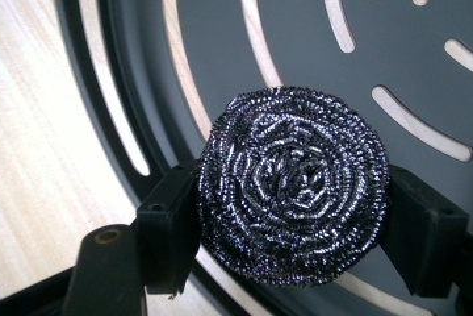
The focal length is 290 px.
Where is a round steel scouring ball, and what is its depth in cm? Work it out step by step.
Location: (294, 175)
Endpoints: (293, 87), (293, 285)
Span in the image = 285 - 87 = 198 px
Actual span ~ 4.9 cm
Distance = focal length * actual span / span in the image = 290 * 4.9 / 198 = 7.2 cm
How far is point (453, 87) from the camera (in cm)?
13.8
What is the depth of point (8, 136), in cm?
15.2
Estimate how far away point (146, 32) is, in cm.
14.4
